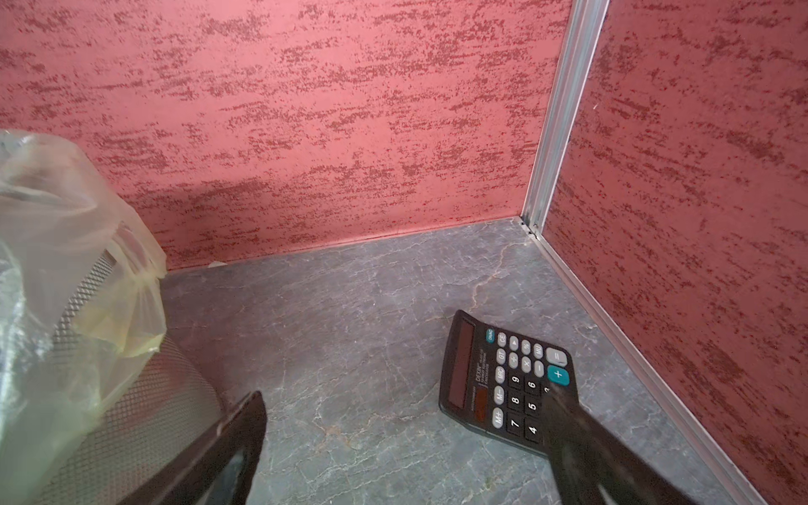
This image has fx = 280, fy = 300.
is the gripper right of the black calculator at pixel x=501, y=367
No.

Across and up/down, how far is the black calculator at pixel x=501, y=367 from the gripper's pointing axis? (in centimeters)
Right: 11.3 centimeters, then down: 16.6 centimeters.

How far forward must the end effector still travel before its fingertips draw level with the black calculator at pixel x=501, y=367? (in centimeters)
Approximately 16.8 centimeters.

